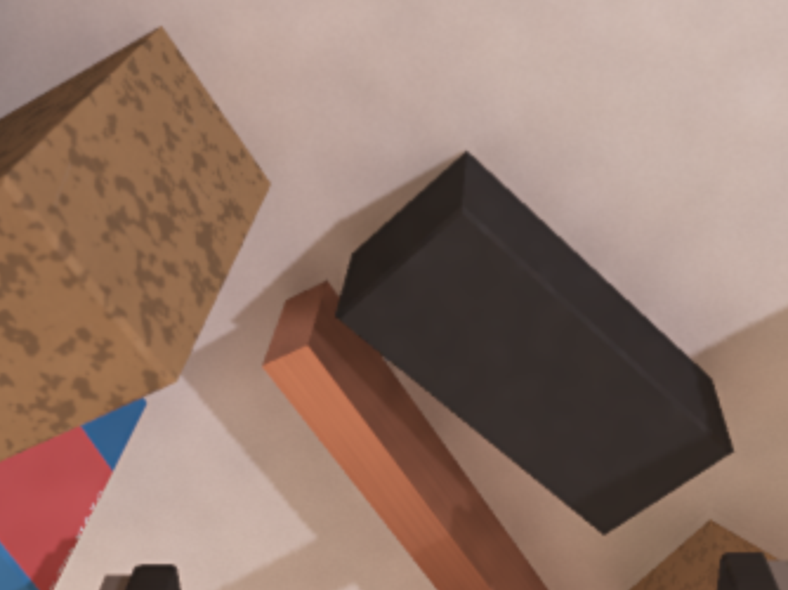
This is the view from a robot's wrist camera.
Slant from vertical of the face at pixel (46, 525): 0 deg
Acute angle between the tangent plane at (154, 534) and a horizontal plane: 0 deg
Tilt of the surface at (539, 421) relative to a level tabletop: 0 deg
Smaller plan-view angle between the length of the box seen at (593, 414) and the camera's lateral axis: 43 deg
